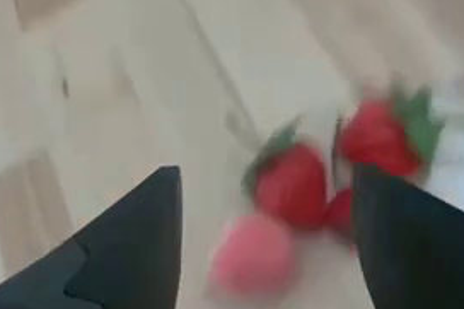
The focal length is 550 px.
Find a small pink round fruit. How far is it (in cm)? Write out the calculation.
Pixel: (253, 272)
Edge pixels: (253, 214), (253, 296)
Apparent span = 296 - 214 = 82 px
Actual span ≈ 2.8 cm
Distance from the camera = focal length × actual span / apparent span = 550 × 2.8 / 82 = 18.8 cm
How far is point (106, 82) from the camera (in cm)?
27.9
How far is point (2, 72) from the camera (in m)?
0.304
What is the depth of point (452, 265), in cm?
6.9
